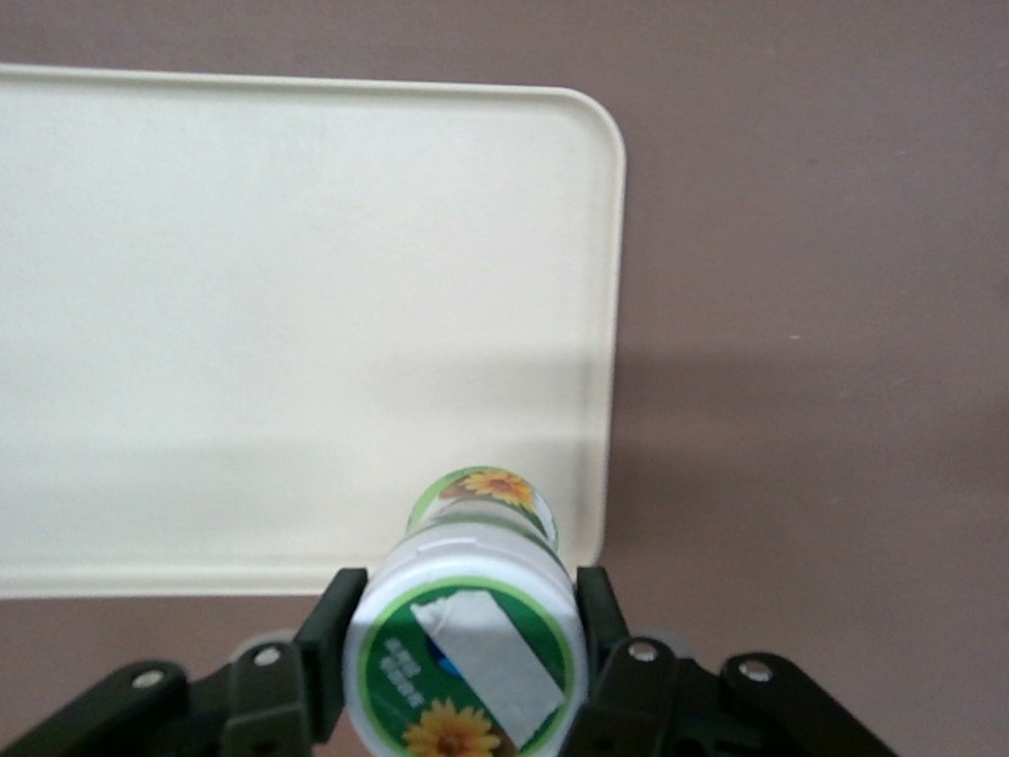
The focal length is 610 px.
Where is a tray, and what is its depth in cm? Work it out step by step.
Position in the image: (295, 298)
Endpoints: (312, 81), (312, 592)
Apparent size = 592 - 81 = 511 px
Physical size: about 27.3 cm
Distance = focal length * physical size / apparent size = 610 * 27.3 / 511 = 32.6 cm
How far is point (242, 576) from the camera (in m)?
0.344
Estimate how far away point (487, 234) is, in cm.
31.1
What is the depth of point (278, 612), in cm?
35.3
